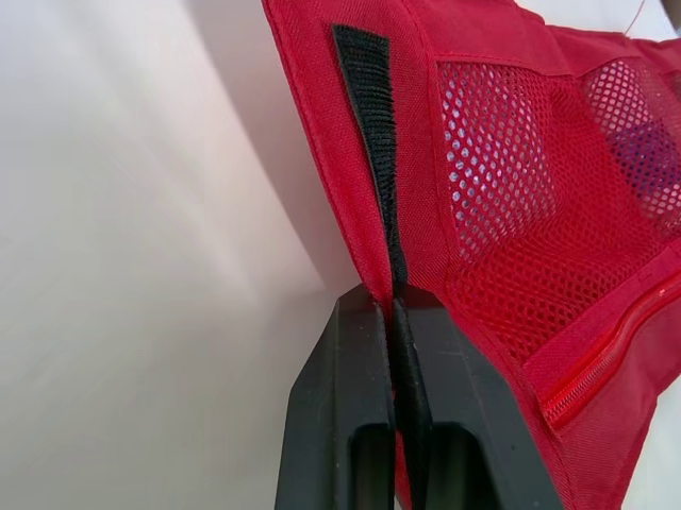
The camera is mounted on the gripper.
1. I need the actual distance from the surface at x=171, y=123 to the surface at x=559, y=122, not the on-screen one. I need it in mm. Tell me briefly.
151 millimetres or so.
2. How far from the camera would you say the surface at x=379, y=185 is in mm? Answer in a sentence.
The depth is 90 millimetres.
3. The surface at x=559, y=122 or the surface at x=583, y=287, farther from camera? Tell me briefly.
Looks like the surface at x=559, y=122.
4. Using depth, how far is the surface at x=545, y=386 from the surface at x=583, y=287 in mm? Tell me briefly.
Roughly 41 millimetres in a straight line.
